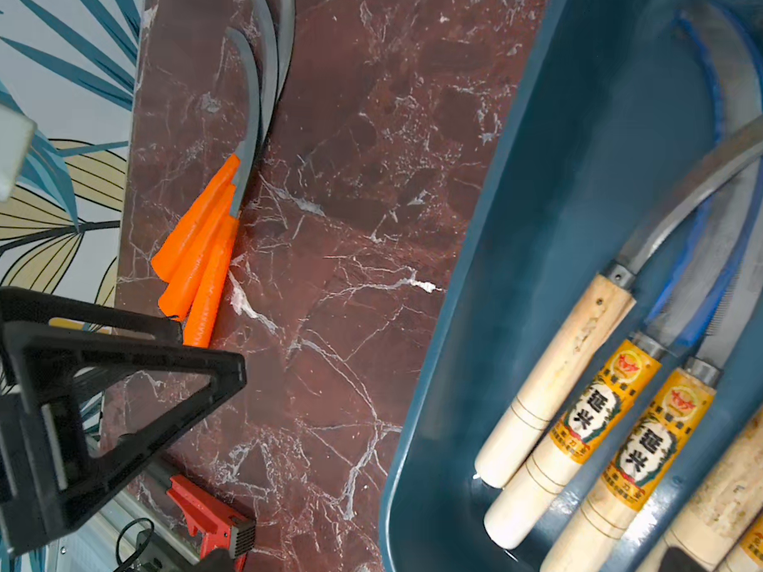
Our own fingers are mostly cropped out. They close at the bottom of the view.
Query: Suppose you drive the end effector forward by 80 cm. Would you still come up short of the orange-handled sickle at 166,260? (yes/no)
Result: no
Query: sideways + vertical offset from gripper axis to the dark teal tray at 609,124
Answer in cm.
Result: 9 cm right, 8 cm up
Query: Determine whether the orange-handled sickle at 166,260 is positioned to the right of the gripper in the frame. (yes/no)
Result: no
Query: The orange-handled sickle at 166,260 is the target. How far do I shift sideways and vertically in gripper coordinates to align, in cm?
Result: 27 cm left, 4 cm down
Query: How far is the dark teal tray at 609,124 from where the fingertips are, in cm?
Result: approx. 22 cm
